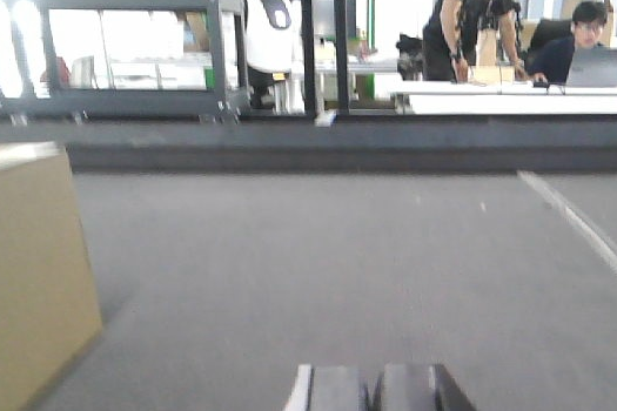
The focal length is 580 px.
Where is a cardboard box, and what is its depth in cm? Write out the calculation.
Pixel: (45, 318)
Edges: (45, 143), (45, 389)
Size in pixels = 389 − 143 = 246 px
Real size ≈ 17.7 cm
Distance = focal length × real size ÷ size in pixels = 580 × 17.7 ÷ 246 = 41.7 cm
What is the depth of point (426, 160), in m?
1.022
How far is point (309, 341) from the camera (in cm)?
47.0
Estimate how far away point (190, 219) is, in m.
0.788
